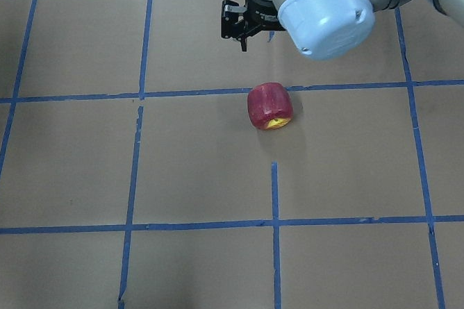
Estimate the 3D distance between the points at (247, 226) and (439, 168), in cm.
33.1
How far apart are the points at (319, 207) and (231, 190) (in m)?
0.147
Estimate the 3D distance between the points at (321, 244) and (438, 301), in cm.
19.0
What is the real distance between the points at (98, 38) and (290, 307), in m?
0.606
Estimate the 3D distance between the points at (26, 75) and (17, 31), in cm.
10.5
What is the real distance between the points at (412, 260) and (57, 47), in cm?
74.9
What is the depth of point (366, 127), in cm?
84.4
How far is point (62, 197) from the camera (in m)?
0.825
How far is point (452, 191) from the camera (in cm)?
79.3
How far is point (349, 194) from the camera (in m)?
0.798
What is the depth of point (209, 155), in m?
0.837
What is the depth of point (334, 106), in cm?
86.4
